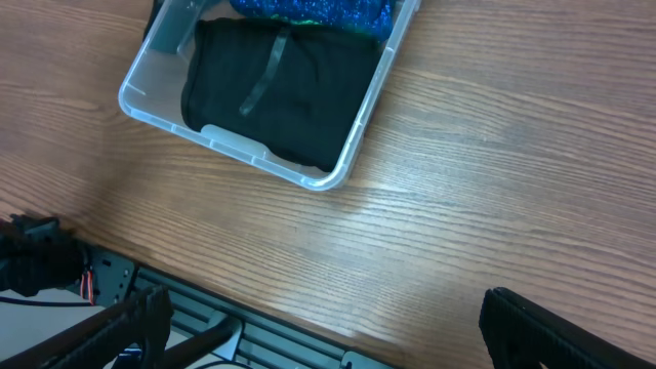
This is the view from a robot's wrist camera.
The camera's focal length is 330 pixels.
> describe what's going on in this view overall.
a brown wood-grain tabletop fills most of the view, with a clear plastic bin near the top holding a black fabric-like item and something glittery blue. a grey metal rail runs along the table's edge at the lower left, with some black equipment and cables by it. two black gripper fingers poke in from the bottom, and they aren't holding anything.
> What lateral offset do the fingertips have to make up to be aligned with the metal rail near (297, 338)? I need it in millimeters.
left: 35
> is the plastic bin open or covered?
open, no lid on it
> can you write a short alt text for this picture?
a clear plastic bin holding dark and sparkly blue items sits on a wood-grain table, seen from a gripper camera.
